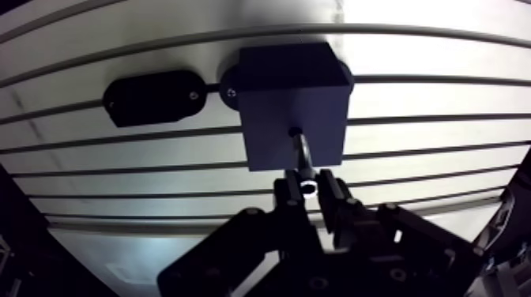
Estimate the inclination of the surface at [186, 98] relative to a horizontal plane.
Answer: 15 deg.
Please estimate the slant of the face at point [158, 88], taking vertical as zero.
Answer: 61 deg.
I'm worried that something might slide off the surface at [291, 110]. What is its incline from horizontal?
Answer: 1 deg.
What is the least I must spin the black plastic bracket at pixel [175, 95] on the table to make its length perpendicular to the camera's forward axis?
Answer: 3 deg.
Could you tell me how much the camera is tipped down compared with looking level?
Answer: 47 deg.
